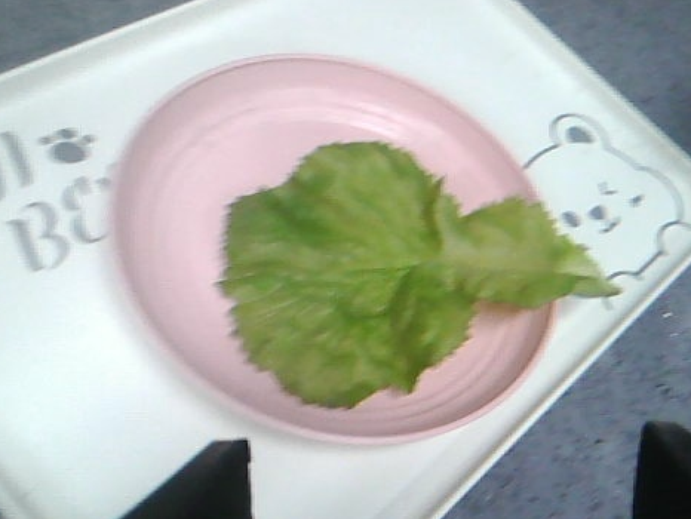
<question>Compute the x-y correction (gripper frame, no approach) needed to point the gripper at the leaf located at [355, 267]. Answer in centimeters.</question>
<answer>left by 3.3 / down by 3.5</answer>
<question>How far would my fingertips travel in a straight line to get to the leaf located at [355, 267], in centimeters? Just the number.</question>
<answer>20.8</answer>
